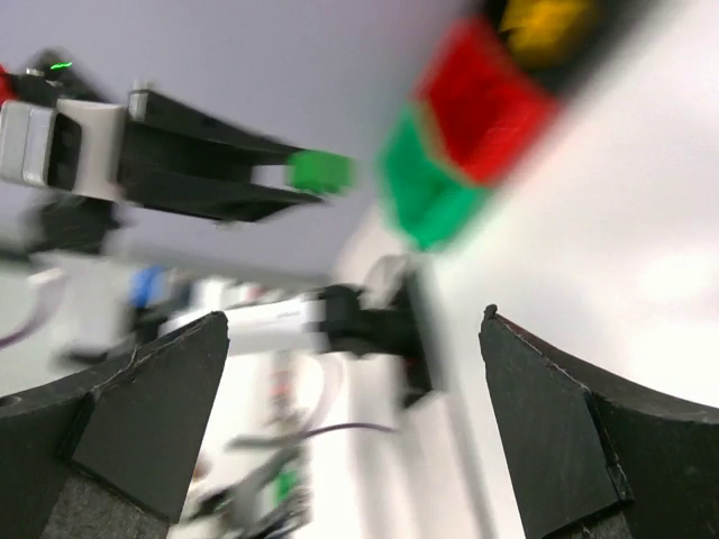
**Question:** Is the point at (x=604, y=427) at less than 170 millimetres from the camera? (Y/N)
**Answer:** Y

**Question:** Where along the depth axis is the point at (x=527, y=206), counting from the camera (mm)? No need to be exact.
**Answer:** 486 millimetres

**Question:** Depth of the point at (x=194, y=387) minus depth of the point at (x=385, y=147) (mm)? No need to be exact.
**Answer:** -552 millimetres

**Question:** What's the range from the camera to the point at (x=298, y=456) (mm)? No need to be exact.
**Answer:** 997 millimetres

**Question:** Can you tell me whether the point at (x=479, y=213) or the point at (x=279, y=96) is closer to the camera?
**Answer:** the point at (x=479, y=213)

